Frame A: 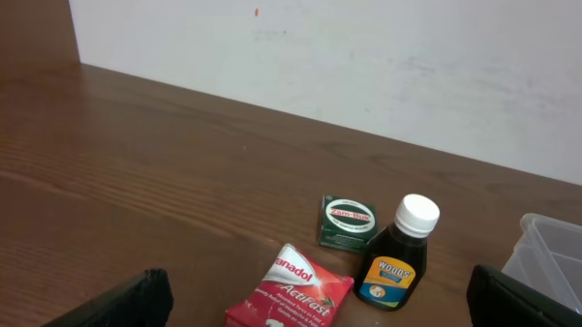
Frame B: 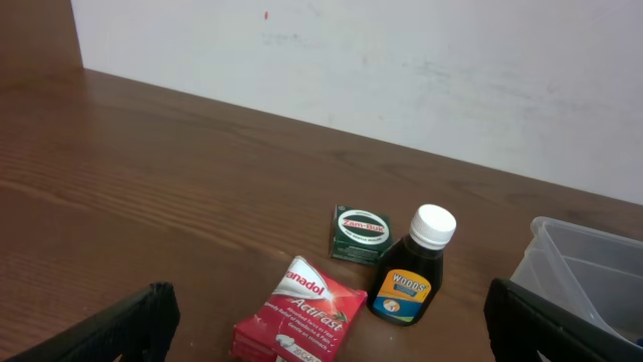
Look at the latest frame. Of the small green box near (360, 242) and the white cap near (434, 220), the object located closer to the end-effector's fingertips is the white cap.
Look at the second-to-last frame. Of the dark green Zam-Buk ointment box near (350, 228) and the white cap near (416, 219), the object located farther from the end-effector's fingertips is the dark green Zam-Buk ointment box.
